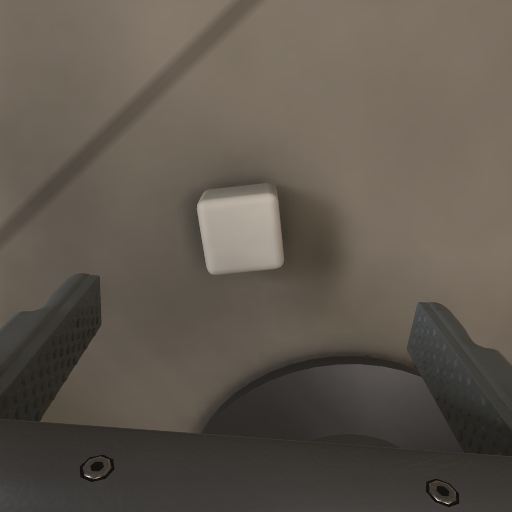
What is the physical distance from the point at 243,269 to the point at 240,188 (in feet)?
0.119

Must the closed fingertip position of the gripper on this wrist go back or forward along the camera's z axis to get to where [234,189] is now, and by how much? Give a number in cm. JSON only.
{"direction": "forward", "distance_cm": 4.1}

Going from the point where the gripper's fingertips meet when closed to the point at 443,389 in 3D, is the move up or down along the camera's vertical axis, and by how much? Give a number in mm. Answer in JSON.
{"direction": "down", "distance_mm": 19}

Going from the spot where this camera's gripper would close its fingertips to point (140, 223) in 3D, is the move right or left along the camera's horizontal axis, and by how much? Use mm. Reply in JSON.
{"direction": "left", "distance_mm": 57}

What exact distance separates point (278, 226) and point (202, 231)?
3.3 centimetres

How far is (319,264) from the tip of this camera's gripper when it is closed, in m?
0.073

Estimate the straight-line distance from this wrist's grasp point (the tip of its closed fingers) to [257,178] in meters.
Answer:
0.075

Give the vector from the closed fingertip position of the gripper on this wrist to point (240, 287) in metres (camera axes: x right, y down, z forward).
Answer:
(-0.009, -0.004, 0.069)

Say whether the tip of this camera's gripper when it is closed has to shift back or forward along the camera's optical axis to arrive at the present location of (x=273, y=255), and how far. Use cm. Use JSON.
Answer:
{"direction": "forward", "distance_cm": 3.5}

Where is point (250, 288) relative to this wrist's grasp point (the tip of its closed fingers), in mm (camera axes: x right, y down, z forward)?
(-3, -4, 69)

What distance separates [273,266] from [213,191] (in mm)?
43

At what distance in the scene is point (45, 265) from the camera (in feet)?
0.748

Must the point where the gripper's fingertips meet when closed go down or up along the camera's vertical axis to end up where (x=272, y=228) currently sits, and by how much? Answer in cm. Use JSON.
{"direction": "up", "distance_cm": 3.2}

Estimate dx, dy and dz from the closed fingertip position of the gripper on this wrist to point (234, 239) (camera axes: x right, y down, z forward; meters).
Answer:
(-0.010, -0.027, 0.032)

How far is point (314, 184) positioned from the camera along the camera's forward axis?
21.3cm

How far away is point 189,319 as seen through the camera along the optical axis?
0.239 m

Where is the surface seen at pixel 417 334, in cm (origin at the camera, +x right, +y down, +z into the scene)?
(5.6, 2.7, 15.8)

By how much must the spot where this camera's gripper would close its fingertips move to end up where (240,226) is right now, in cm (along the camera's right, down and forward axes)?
(-0.7, -3.3, 3.0)

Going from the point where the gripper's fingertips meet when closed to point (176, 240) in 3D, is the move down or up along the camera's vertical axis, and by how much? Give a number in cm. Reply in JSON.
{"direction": "up", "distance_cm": 2.8}

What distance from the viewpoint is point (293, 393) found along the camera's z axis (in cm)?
23.9
